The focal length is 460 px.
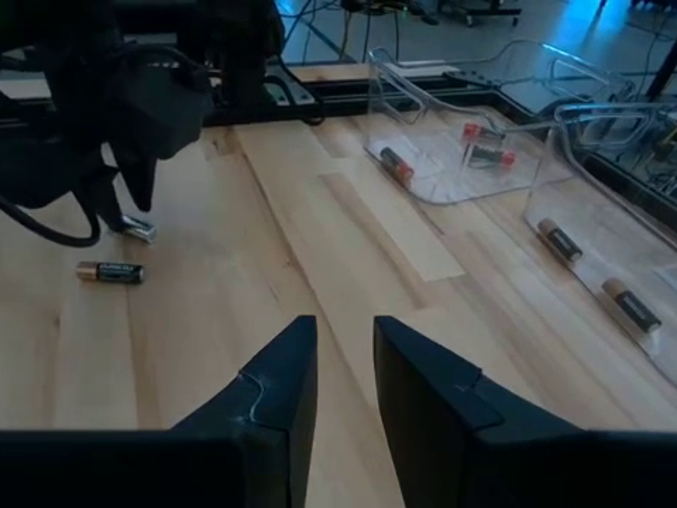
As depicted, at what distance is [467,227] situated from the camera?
453 mm

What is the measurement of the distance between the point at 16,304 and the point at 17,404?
87 mm

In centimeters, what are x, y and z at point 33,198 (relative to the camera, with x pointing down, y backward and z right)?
(-3.4, -26.4, -18.7)

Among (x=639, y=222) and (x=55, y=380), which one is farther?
(x=639, y=222)

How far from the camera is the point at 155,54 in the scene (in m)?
0.290

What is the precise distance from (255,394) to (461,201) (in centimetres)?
45.0

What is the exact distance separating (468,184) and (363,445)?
33.3 centimetres

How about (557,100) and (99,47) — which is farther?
(557,100)

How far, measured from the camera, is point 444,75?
724 millimetres

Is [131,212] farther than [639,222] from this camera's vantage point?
No

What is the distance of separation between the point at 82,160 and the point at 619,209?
51.9cm

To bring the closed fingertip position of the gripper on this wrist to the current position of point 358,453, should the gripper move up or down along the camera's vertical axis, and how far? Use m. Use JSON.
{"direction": "down", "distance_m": 0.097}

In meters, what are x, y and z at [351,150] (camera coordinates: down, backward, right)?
(-0.122, -0.543, 0.014)

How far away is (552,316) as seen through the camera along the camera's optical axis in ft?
1.231

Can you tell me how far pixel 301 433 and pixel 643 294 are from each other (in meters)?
0.429

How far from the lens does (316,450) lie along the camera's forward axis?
10.40 inches

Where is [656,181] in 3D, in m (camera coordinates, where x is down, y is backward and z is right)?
(-0.079, -0.530, 0.346)

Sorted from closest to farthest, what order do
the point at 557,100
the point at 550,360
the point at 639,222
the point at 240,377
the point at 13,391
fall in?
the point at 240,377, the point at 13,391, the point at 550,360, the point at 639,222, the point at 557,100

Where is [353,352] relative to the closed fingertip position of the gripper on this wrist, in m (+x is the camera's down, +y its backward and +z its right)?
(0.049, -0.212, 0.009)

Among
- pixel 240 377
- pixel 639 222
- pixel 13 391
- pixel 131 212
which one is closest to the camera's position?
pixel 240 377

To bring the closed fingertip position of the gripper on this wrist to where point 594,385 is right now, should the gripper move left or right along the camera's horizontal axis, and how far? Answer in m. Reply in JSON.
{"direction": "right", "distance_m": 0.174}

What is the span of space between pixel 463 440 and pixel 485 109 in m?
0.692

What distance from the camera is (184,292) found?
0.341 metres

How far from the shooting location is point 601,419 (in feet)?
1.014

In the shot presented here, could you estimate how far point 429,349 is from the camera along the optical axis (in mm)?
86

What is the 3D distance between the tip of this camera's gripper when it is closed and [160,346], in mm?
232

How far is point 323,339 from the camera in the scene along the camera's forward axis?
1.073ft
